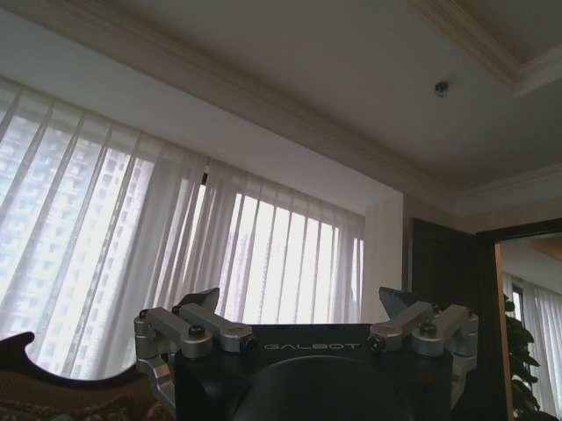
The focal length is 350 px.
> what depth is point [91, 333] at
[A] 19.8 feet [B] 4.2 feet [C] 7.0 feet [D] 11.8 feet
C
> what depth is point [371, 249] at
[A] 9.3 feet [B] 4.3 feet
A
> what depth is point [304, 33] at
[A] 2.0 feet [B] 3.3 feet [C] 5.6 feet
C
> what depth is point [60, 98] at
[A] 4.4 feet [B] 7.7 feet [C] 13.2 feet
B
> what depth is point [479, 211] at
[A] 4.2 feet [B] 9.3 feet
B
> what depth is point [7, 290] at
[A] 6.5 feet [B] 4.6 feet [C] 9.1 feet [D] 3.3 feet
A
